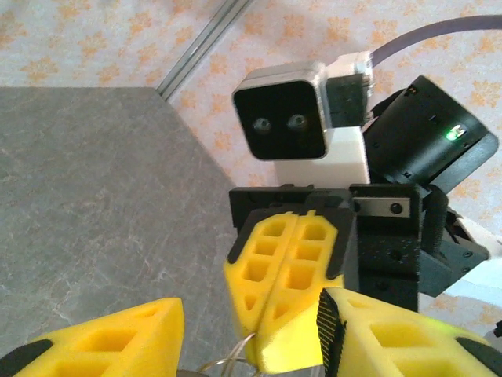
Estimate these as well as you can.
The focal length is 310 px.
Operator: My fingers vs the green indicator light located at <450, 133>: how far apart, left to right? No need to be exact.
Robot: right: 12 cm
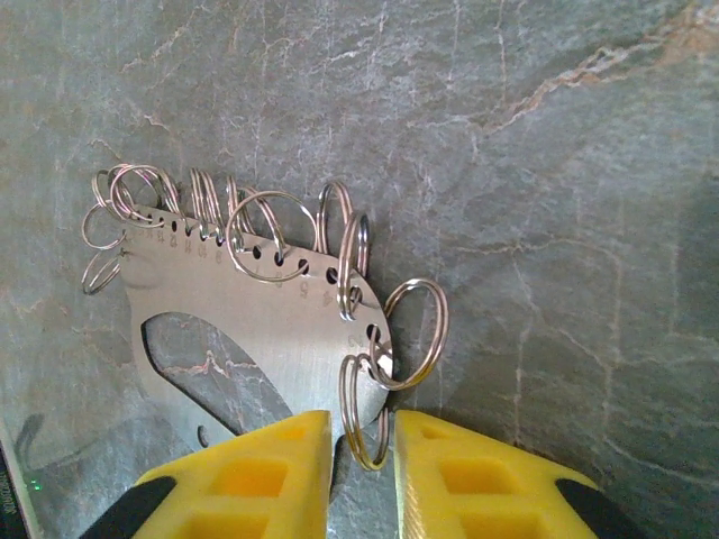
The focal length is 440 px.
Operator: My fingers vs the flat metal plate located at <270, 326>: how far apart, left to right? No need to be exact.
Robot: left: 3 cm
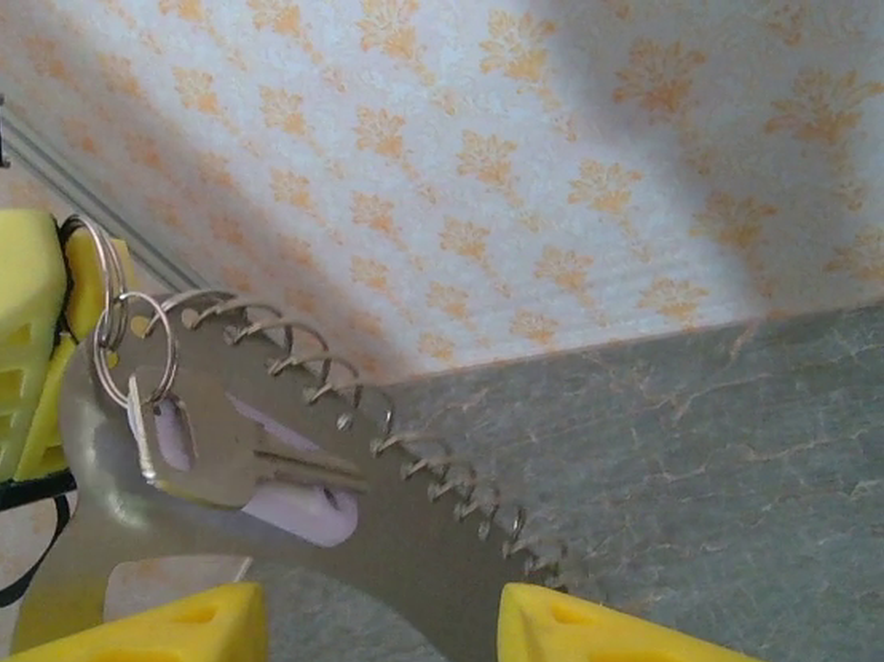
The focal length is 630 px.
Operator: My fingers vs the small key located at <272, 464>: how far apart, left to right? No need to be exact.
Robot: left: 2 cm
